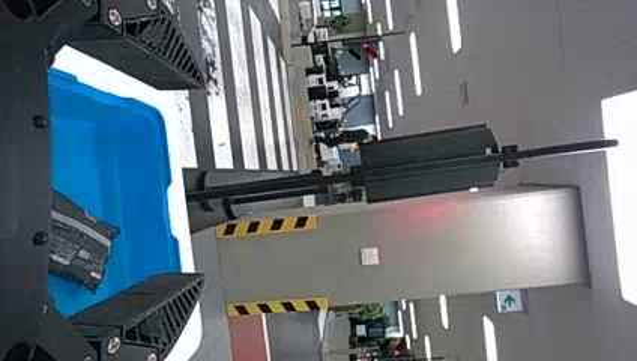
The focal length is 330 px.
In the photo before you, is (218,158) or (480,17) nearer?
(218,158)

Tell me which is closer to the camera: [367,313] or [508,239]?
[508,239]

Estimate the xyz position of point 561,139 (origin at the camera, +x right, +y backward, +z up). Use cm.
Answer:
(180.9, -246.5, 30.5)

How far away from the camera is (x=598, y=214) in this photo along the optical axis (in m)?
2.15

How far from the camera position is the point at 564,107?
2.38 metres

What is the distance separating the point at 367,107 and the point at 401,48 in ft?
11.16

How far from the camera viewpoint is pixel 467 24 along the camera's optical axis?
400.3cm

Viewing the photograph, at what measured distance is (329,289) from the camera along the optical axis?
8.143 feet

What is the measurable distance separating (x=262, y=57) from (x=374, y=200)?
3.66 metres

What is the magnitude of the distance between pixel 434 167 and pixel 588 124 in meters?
1.32

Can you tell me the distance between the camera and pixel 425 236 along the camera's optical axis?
2423 mm

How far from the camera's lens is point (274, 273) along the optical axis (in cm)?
251.1

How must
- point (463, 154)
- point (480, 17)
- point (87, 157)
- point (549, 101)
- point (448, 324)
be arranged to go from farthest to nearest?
point (448, 324)
point (480, 17)
point (549, 101)
point (463, 154)
point (87, 157)

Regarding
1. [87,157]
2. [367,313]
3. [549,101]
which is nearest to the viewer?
[87,157]

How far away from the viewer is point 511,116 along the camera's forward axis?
318.6 cm

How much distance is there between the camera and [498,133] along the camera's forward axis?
11.551 ft

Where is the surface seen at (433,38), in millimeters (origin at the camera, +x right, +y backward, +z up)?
(1851, -5475, 2375)

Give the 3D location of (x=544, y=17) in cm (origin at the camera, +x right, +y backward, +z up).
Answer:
(170.5, -249.6, 125.0)

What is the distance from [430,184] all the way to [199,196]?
1.26 meters

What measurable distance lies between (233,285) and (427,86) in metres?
5.29

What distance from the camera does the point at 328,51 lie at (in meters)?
9.45

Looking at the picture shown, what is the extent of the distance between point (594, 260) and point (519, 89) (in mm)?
1596

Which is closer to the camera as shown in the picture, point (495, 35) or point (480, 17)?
point (495, 35)
